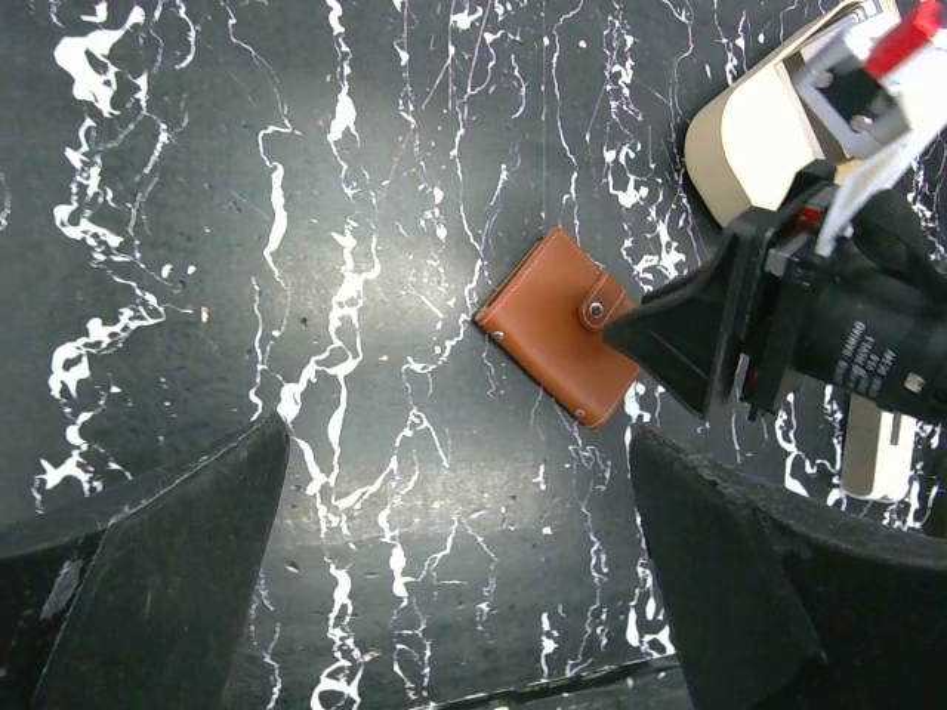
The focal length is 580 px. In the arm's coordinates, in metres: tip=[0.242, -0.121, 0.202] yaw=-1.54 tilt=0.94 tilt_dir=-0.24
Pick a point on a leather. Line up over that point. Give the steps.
Leather: pixel (548, 314)
Going straight down, the gripper lands at: (344, 399)
Error right in the image ~ 0.119 m
Error up in the image ~ 0.050 m
Image right, in the arm's axes = (cos(yaw), sin(yaw)) = (cos(-1.54), sin(-1.54)) = (0.031, -1.000)
Image up, in the arm's axes = (-sin(yaw), cos(yaw)) = (1.000, 0.031)
Move = error right * image right + error up * image up = 0.119 * (0.031, -1.000) + 0.050 * (1.000, 0.031) = (0.054, -0.117) m
New position = tip + move = (0.242, -0.121) + (0.054, -0.117) = (0.296, -0.238) m
Length of the move = sqrt(0.054**2 + (-0.117)**2) = 0.129 m
Lined up before the move (within 0.02 m)? 0.129 >= 0.02, so no
